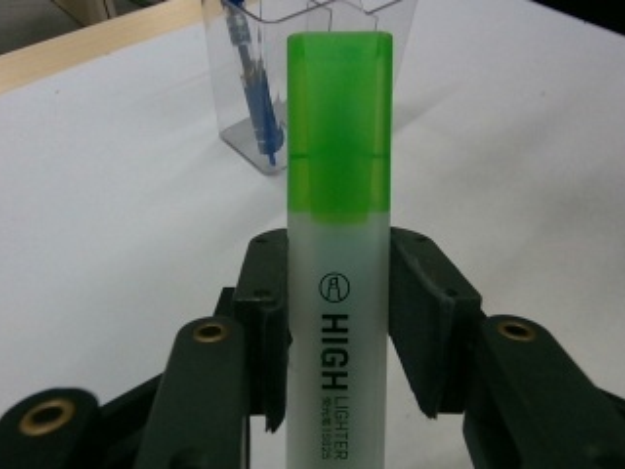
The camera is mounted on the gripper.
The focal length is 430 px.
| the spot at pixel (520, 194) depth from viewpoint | 283 mm |
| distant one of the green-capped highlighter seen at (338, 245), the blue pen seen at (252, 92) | the blue pen |
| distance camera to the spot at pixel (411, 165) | 293 mm |
